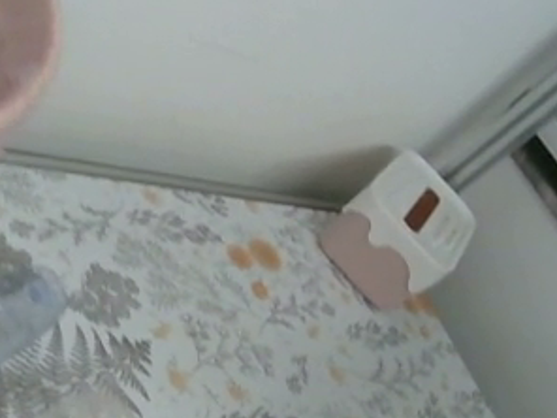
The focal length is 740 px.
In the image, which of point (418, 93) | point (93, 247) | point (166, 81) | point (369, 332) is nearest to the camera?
point (93, 247)

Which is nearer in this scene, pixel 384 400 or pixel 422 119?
pixel 384 400

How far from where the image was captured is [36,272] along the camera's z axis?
1.518ft

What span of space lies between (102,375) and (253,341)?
0.172m

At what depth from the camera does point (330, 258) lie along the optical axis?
825 mm

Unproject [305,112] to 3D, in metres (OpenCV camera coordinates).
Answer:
(0.026, -0.101, 0.816)

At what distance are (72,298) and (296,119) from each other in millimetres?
364

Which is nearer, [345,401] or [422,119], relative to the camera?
[345,401]

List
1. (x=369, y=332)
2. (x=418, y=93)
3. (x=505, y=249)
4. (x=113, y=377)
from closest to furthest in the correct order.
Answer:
(x=113, y=377), (x=369, y=332), (x=418, y=93), (x=505, y=249)

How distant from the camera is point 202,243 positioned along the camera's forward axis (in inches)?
27.17

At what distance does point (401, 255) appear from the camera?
790 millimetres

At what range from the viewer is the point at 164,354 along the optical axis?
565 mm

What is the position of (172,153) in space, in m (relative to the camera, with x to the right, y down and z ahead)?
(-0.110, -0.057, 0.767)

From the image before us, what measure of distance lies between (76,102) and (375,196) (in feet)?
1.061

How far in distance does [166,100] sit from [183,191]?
0.087 meters

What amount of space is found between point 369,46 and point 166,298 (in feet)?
1.108

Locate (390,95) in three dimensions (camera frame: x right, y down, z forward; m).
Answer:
(0.120, -0.123, 0.863)

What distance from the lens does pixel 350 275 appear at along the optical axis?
819 millimetres

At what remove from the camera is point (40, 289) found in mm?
459

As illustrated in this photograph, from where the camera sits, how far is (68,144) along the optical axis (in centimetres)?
68.0

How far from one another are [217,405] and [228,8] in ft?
1.082

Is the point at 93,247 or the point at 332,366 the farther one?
the point at 332,366

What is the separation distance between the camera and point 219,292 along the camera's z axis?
2.163ft
